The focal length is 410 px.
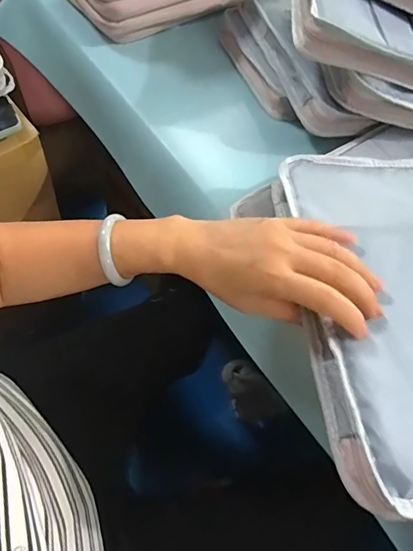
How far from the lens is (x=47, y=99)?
794 millimetres

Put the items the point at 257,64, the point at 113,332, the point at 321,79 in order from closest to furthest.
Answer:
the point at 321,79, the point at 257,64, the point at 113,332

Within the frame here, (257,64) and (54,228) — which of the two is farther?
(257,64)

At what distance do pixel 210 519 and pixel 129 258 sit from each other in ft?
1.263

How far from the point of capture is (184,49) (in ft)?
1.912

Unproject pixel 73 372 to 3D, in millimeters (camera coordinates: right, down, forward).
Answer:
(-184, 128, 578)

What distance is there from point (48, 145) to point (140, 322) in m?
0.529

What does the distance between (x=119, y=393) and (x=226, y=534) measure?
20.4 centimetres

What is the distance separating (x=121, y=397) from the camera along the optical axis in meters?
0.622

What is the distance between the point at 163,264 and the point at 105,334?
303 mm

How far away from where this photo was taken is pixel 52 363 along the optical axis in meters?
0.554

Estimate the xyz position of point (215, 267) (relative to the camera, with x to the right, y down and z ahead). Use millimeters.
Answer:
(5, -10, 344)

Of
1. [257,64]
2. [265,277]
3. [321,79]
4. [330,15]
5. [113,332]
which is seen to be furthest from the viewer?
[113,332]

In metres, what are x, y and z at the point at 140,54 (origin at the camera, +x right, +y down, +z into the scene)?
(-0.095, -0.328, 0.560)

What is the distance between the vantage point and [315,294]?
0.320 metres

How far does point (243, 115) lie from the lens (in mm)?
534

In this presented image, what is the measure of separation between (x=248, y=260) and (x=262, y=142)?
0.802 feet

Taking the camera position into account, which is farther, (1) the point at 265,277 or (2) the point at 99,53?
(2) the point at 99,53

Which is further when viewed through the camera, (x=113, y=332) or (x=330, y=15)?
(x=113, y=332)

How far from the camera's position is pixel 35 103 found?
0.796 meters

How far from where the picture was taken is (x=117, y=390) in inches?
24.44

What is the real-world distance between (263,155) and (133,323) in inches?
12.54

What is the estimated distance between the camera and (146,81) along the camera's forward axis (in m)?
0.535
